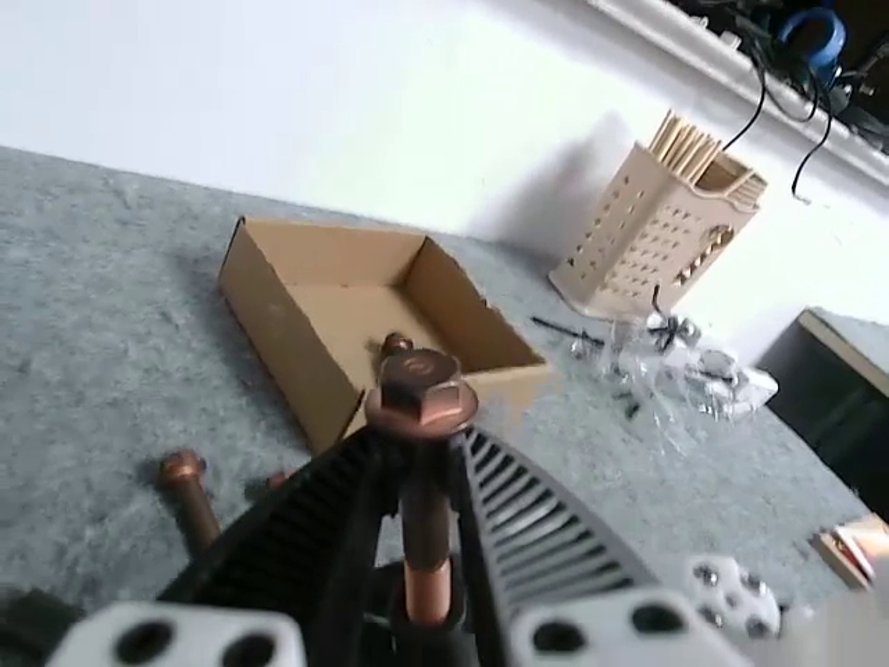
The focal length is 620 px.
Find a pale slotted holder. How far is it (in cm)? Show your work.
Position in the image: (656, 225)
Edge pixels: (604, 316), (691, 185)
Apparent size = √((691 - 604)² + (316 - 185)²) = 157 px
Actual size ≈ 15.3 cm
Depth = focal length · actual size / apparent size = 620 · 15.3 / 157 = 60.4 cm
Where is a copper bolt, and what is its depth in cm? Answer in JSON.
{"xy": [184, 468], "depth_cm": 25.8}
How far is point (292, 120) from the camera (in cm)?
47.5
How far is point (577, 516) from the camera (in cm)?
9.2
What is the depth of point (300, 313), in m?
0.32
